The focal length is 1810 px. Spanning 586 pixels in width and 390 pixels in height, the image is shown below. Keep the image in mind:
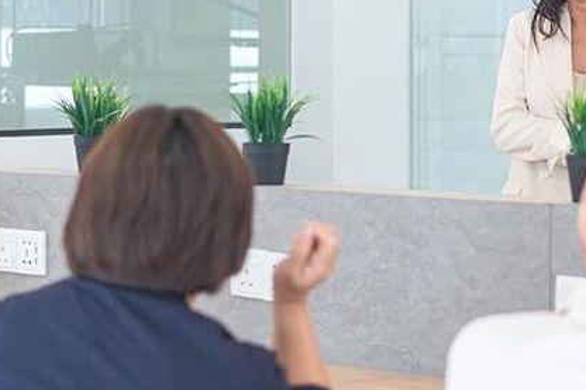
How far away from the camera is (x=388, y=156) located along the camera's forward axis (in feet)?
27.5

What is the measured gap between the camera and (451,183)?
26.8 feet

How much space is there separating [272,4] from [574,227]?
5743 millimetres

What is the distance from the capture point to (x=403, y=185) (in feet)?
27.3

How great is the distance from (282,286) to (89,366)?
0.43 m

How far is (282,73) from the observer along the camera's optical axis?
8629 millimetres

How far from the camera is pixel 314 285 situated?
7.71 ft

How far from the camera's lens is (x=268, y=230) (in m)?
3.43

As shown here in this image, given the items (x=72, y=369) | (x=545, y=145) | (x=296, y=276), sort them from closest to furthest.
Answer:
1. (x=72, y=369)
2. (x=296, y=276)
3. (x=545, y=145)

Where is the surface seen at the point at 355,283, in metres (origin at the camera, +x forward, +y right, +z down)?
(3.29, 0.11, 0.16)

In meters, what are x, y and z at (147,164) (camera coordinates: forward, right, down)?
(2.01, -0.16, -0.03)

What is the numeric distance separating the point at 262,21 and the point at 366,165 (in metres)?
0.85

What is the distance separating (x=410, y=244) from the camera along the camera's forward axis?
126 inches

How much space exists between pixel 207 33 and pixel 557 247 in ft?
18.2

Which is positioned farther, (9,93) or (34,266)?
(9,93)

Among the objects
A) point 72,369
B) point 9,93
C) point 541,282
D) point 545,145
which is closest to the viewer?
point 72,369

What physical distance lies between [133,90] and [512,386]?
21.4 feet

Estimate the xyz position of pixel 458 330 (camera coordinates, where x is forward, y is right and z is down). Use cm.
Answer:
(316, 29, 24)

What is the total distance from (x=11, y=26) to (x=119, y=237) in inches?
230

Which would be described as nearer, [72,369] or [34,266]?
[72,369]

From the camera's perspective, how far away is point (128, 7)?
26.7 ft

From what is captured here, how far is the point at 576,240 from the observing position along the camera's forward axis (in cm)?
298

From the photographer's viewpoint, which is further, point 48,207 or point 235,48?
point 235,48
